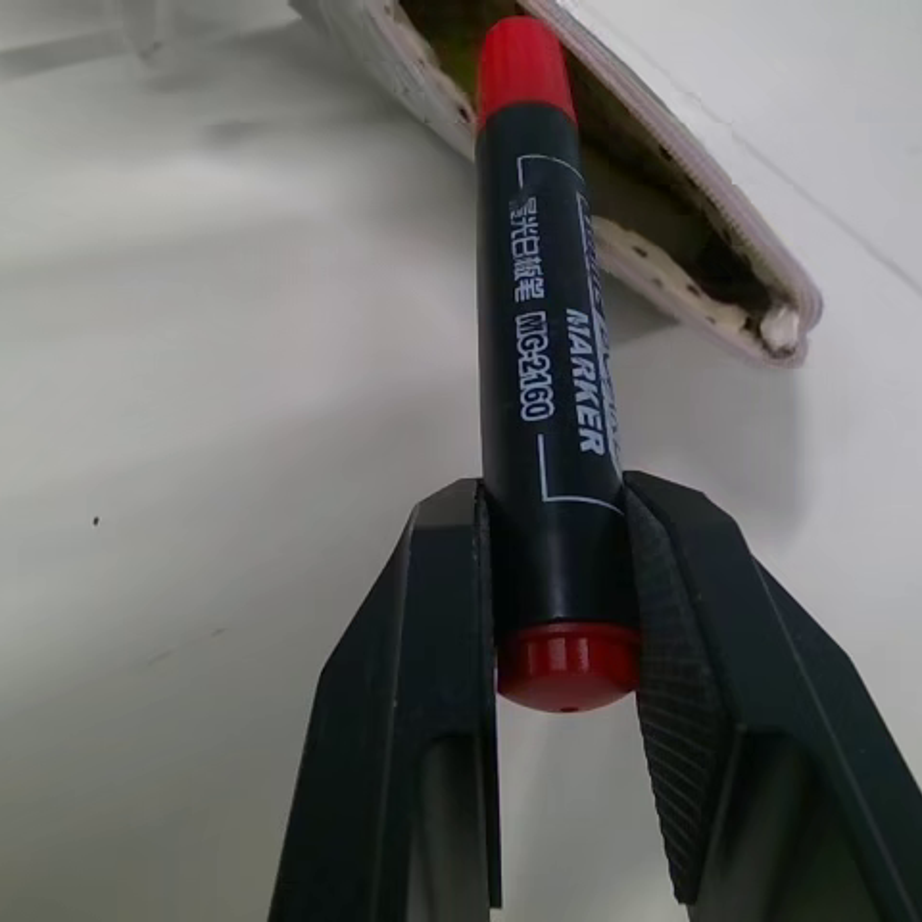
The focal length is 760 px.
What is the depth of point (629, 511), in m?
0.089
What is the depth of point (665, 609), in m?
0.073
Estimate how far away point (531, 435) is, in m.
0.092
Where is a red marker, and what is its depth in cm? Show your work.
Position in the image: (546, 385)
Endpoints: (480, 367), (608, 360)
Size in the image = sqrt((608 - 480)^2 + (367 - 360)^2) = 128 px
Physical size ≈ 1.7 cm
Distance = focal length * physical size / size in the image = 760 * 1.7 / 128 = 10.1 cm
